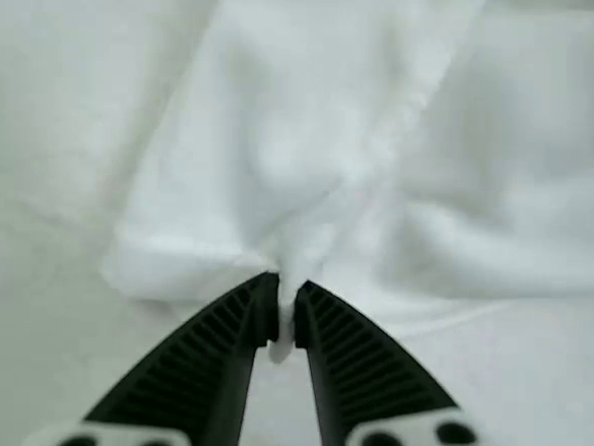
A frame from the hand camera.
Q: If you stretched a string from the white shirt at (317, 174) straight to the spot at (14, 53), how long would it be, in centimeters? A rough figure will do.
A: 10 cm
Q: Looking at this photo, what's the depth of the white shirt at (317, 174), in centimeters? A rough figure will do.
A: 14 cm
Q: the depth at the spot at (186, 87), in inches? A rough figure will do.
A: 6 in
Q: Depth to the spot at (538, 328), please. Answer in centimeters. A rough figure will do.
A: 16 cm
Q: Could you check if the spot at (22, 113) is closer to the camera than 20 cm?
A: Yes
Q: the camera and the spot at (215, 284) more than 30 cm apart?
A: No
